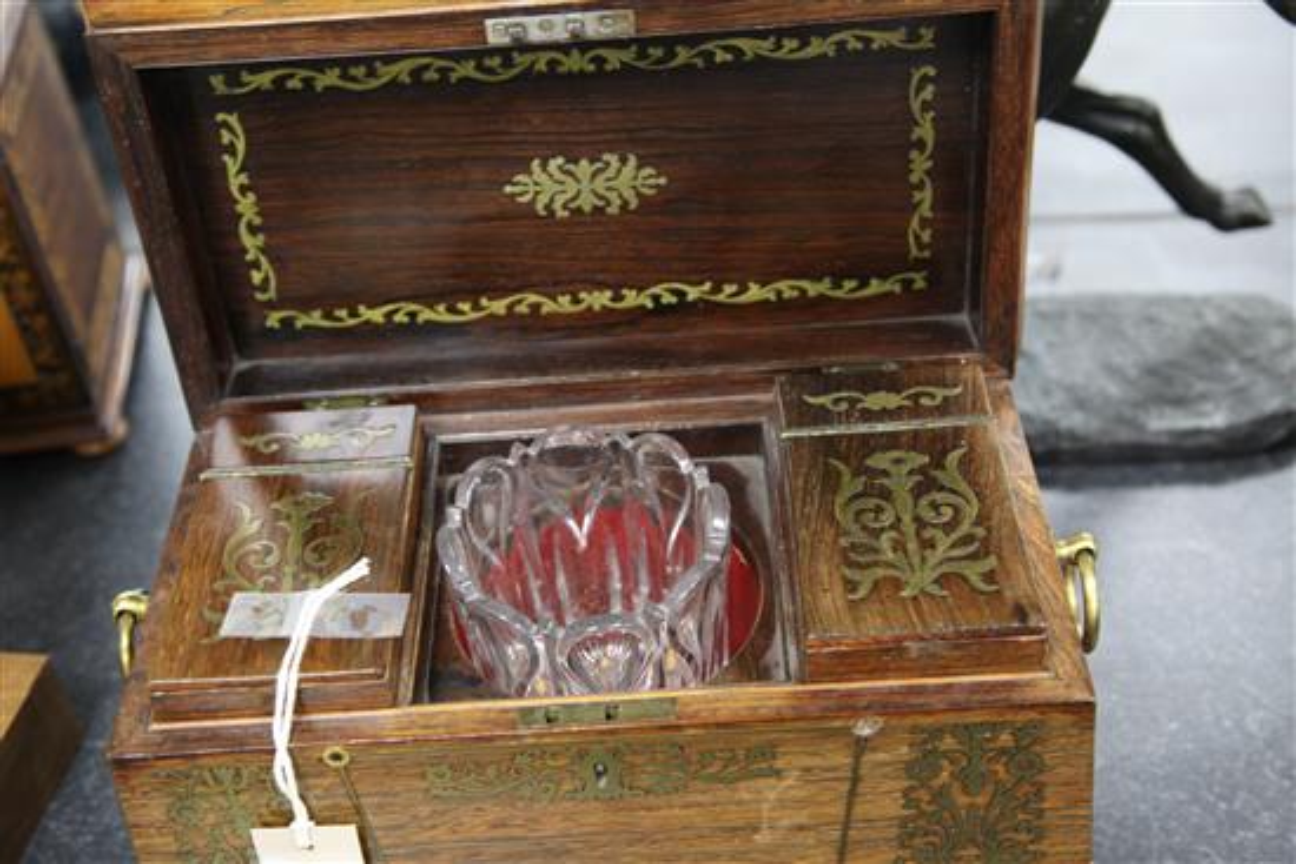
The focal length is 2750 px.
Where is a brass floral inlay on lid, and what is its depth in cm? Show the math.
Location: (561, 62)
Edges: (215, 83), (929, 41)
Apparent size = √((929 − 215)² + (83 − 41)²) = 715 px
Actual size ≈ 24.9 cm
Distance from the camera = focal length × actual size ÷ apparent size = 2750 × 24.9 ÷ 715 = 95.8 cm
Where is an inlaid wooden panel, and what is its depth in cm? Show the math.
Location: (578, 205)
Edges: (168, 241), (974, 184)
Apparent size = √((974 − 168)² + (241 − 184)²) = 808 px
Actual size ≈ 29.2 cm
Distance from the camera = focal length × actual size ÷ apparent size = 2750 × 29.2 ÷ 808 = 99.4 cm
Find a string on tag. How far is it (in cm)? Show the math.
Location: (291, 700)
Edges: (298, 846), (333, 577)
Apparent size = √((333 − 298)² + (846 − 577)²) = 271 px
Actual size ≈ 8.7 cm
Distance from the camera = focal length × actual size ÷ apparent size = 2750 × 8.7 ÷ 271 = 88.3 cm
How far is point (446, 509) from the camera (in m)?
0.968
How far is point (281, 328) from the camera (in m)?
1.021
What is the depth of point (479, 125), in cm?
97.4
